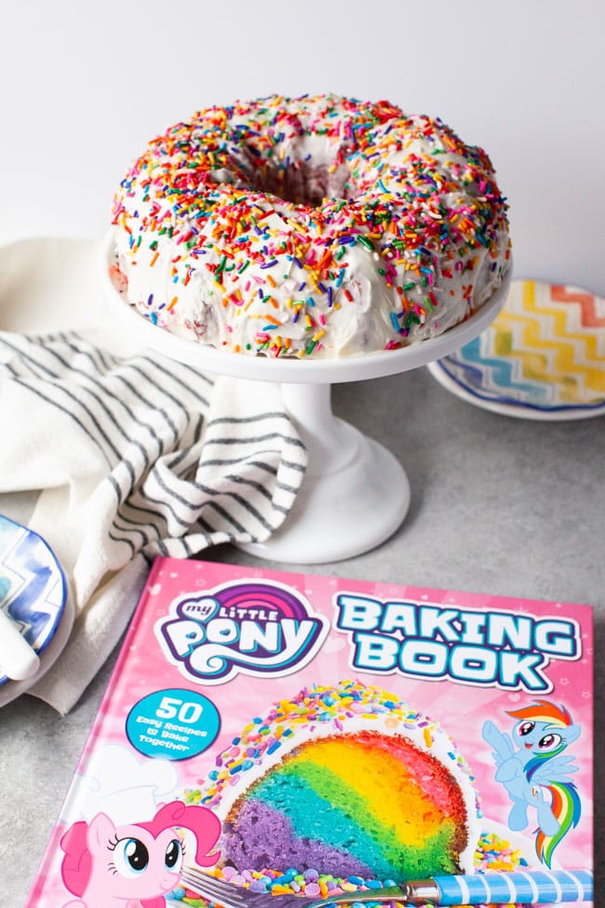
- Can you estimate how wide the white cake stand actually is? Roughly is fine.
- Width-wise, the white cake stand comes in at 26 centimeters.
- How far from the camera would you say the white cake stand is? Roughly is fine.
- Looking through the camera, the white cake stand is about 106 centimeters away.
